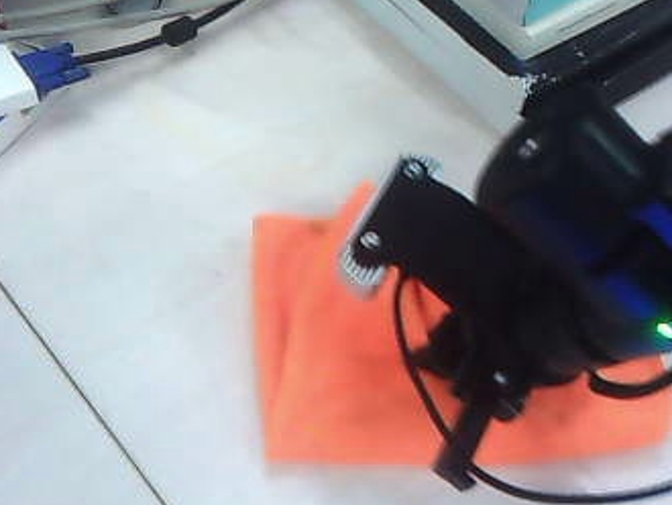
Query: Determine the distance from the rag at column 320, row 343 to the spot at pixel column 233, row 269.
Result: 83 mm
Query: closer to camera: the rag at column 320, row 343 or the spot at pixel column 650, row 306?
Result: The spot at pixel column 650, row 306
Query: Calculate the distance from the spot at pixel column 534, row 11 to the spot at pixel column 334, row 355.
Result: 262 mm
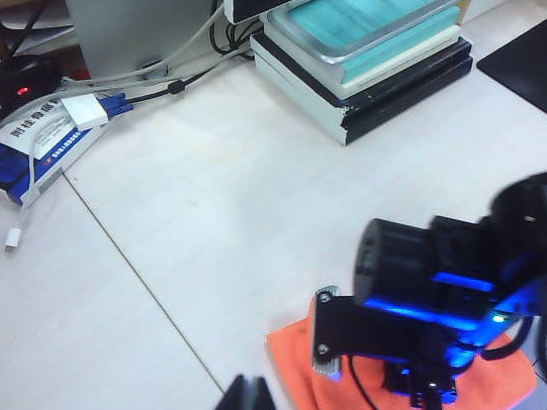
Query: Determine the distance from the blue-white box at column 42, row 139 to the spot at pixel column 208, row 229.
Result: 240 mm
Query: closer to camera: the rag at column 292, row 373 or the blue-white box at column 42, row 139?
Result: The rag
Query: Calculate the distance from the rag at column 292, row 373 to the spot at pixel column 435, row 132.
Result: 416 mm
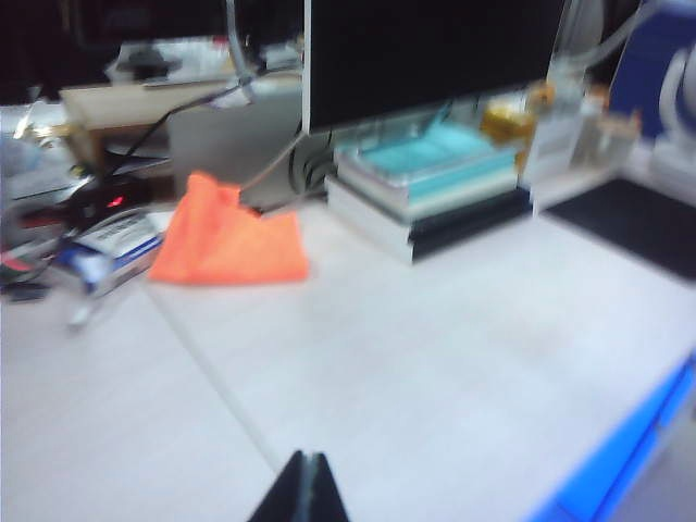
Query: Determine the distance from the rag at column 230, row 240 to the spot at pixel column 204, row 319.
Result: 134 mm
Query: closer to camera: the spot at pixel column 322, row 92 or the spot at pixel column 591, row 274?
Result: The spot at pixel column 322, row 92
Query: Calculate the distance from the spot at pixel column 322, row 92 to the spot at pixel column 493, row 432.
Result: 422 mm
